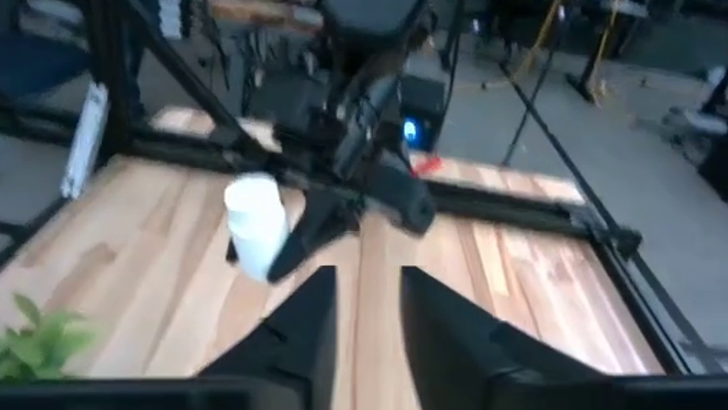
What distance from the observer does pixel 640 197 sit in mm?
2796

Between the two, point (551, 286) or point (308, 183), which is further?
point (551, 286)

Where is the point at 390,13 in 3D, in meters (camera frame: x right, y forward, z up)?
(0.016, 0.286, 0.121)

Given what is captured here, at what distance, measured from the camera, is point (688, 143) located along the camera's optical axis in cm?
369.3

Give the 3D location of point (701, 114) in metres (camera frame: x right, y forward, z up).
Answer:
(2.744, 3.808, 0.733)

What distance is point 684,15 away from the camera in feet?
14.80

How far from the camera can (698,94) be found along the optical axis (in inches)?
185.65

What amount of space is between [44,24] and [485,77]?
3.31m

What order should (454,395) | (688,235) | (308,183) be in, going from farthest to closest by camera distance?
(688,235)
(308,183)
(454,395)

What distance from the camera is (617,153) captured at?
10.840 ft

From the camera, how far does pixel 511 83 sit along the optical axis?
4.12 m

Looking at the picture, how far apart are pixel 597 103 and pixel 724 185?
4.354ft

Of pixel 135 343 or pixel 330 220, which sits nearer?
pixel 330 220

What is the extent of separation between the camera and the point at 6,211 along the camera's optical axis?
1596 millimetres

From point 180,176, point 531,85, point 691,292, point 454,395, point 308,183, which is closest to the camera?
point 454,395

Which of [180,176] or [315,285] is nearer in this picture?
[315,285]

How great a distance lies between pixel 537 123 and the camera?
349.0cm

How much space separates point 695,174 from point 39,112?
384.6 cm

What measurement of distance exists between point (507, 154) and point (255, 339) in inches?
117.78

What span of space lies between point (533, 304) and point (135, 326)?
1.477 feet

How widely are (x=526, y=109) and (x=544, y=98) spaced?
54.1 centimetres

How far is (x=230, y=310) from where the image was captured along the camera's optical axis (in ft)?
1.50

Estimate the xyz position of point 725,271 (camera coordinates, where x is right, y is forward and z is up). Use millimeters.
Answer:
(1789, 2308, -332)
